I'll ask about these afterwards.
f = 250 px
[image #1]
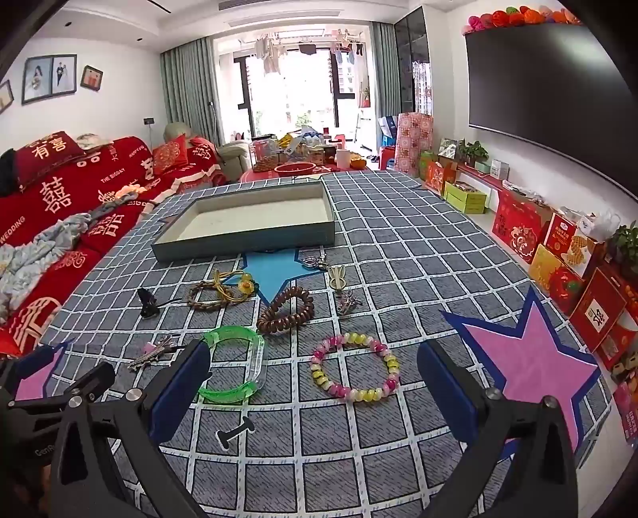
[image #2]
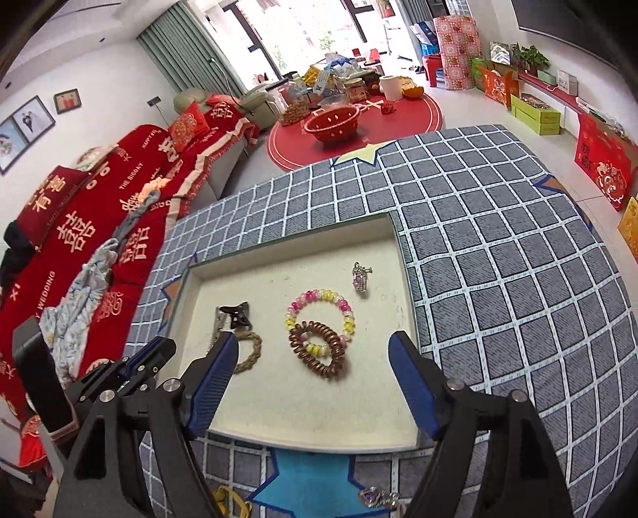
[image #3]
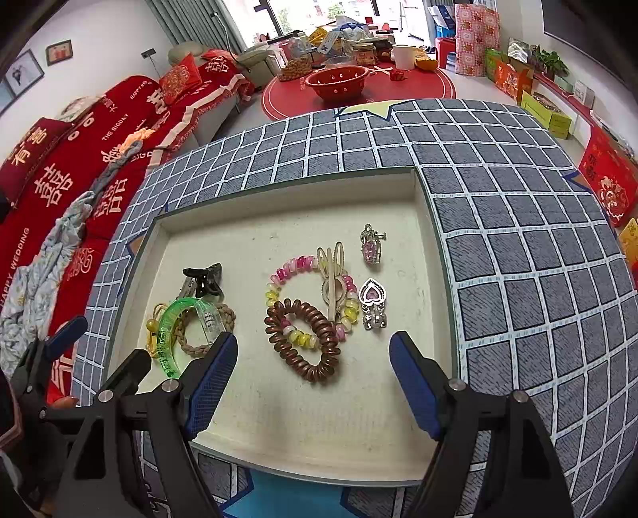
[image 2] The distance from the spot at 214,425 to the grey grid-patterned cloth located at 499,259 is one foot.
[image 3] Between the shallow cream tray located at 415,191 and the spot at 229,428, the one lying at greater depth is the shallow cream tray located at 415,191.
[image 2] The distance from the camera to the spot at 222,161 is five feet.
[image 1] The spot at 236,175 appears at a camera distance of eight feet.
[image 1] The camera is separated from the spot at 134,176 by five feet.
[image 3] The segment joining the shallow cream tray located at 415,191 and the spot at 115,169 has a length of four feet.
